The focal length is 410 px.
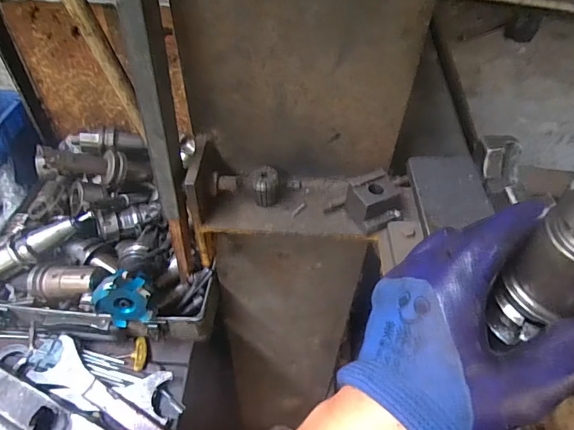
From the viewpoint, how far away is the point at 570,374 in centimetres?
21.0

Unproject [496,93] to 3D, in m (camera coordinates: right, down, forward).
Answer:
(0.357, -0.206, 0.706)

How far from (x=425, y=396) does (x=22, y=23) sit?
2.496 feet

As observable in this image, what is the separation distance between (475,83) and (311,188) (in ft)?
1.294

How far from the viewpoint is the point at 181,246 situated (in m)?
0.491

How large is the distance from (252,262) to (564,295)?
0.435 meters

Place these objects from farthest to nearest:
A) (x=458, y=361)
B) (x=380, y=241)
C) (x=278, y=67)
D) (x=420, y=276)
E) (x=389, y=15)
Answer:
(x=380, y=241)
(x=278, y=67)
(x=389, y=15)
(x=420, y=276)
(x=458, y=361)

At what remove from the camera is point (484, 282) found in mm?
222

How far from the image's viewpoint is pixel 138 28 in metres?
0.309

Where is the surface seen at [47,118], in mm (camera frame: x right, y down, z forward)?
(-437, -176, 756)

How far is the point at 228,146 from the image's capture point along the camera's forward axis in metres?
0.458

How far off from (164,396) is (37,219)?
36.0 cm

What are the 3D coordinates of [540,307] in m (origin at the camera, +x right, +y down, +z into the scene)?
(0.143, 0.052, 0.234)

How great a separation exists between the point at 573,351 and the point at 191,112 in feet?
1.214

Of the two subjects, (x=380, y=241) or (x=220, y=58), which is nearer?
(x=220, y=58)

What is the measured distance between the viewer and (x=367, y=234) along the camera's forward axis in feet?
1.448

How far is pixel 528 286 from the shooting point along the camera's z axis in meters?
0.241

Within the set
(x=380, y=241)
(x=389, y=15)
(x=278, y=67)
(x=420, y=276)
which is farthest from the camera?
(x=380, y=241)

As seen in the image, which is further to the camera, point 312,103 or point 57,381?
point 57,381

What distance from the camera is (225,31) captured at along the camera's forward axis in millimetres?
360

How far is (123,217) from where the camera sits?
69.6 cm

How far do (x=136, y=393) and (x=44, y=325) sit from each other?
0.176 meters

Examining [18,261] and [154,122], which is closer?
[154,122]
